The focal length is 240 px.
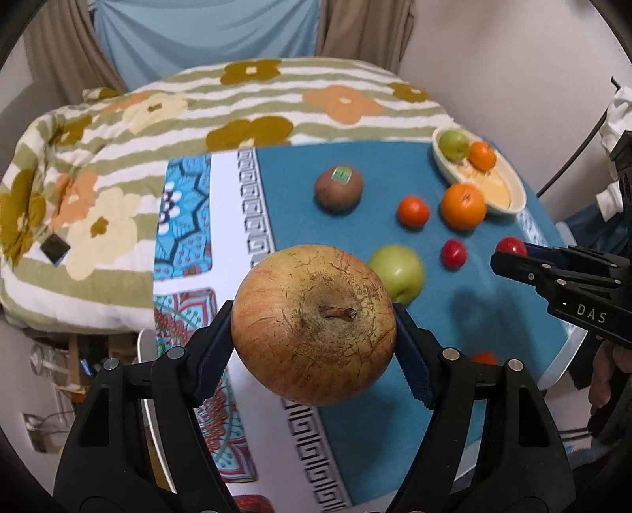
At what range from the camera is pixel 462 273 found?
0.245 meters

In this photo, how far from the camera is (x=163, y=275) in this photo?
0.206m

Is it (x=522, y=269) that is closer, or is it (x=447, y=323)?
(x=522, y=269)

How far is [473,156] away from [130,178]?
807 millimetres

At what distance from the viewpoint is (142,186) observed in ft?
1.648

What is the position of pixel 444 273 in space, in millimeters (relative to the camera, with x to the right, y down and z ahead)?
(145, 36, 243)

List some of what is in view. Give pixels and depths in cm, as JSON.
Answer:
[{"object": "large russet apple", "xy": [314, 325], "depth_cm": 7.5}]

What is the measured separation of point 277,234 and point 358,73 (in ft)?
3.452

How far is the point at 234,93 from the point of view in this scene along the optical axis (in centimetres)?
75.4

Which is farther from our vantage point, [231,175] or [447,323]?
[231,175]

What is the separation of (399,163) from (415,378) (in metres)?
0.323

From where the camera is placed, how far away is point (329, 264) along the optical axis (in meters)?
0.090

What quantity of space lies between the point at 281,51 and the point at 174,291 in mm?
1535

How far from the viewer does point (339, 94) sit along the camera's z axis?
79.2 cm

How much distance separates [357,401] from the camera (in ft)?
0.558

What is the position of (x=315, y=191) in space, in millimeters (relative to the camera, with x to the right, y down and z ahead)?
(1, -54, 258)

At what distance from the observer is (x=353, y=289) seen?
0.286 ft
